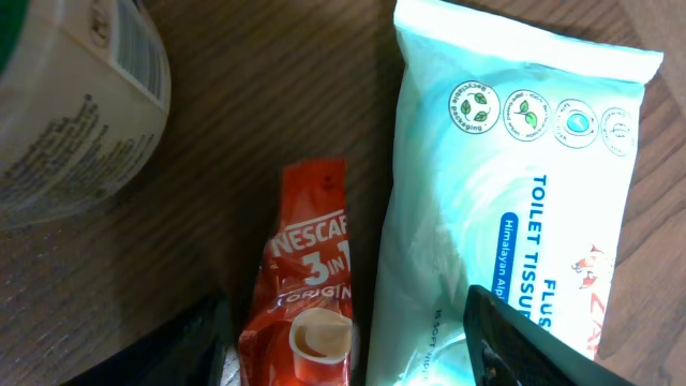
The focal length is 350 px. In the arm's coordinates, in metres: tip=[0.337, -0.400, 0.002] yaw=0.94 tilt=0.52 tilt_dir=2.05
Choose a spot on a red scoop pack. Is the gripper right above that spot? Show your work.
Red scoop pack: at (296, 337)
Where the gripper would land: (339, 319)
Gap right in the image ≈ -0.014 m
Gap up in the image ≈ 0.004 m
Image right, in the arm's axes = (cos(yaw), sin(yaw)) = (cos(0.94), sin(0.94)) = (0.590, 0.808)
Image up, in the arm's axes = (-sin(yaw), cos(yaw)) = (-0.808, 0.590)
Move = gap right * image right + gap up * image up = -0.014 * (0.590, 0.808) + 0.004 * (-0.808, 0.590) = (-0.011, -0.009) m
Goal = tip + move = (0.337, -0.400) + (-0.011, -0.009) = (0.326, -0.409) m
Length of the move = sqrt((-0.011)^2 + (-0.009)^2) = 0.014 m
Lined up (within 0.02 m)? 0.014 < 0.02, so yes
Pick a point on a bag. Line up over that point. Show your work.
Bag: at (522, 95)
Where the gripper would land: (339, 319)
Gap right in the image ≈ 0.047 m
Gap up in the image ≈ 0.061 m
Image right, in the arm's axes = (cos(yaw), sin(yaw)) = (cos(0.94), sin(0.94)) = (0.590, 0.808)
Image up, in the arm's axes = (-sin(yaw), cos(yaw)) = (-0.808, 0.590)
Move = gap right * image right + gap up * image up = 0.047 * (0.590, 0.808) + 0.061 * (-0.808, 0.590) = (-0.022, 0.074) m
Goal = tip + move = (0.337, -0.400) + (-0.022, 0.074) = (0.315, -0.326) m
Length of the move = sqrt((-0.022)^2 + 0.074^2) = 0.077 m
Lined up to begin with (within 0.02 m)? 0.077 >= 0.02, so no
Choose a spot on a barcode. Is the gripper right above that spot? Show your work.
Barcode: at (139, 55)
Where the gripper would land: (339, 319)
Gap right in the image ≈ -0.044 m
Gap up in the image ≈ 0.059 m
Image right, in the arm's axes = (cos(yaw), sin(yaw)) = (cos(0.94), sin(0.94)) = (0.590, 0.808)
Image up, in the arm's axes = (-sin(yaw), cos(yaw)) = (-0.808, 0.590)
Move = gap right * image right + gap up * image up = -0.044 * (0.590, 0.808) + 0.059 * (-0.808, 0.590) = (-0.074, -0.001) m
Goal = tip + move = (0.337, -0.400) + (-0.074, -0.001) = (0.263, -0.401) m
Length of the move = sqrt((-0.074)^2 + (-0.001)^2) = 0.074 m
Lined up (within 0.02 m)? 0.074 >= 0.02, so no
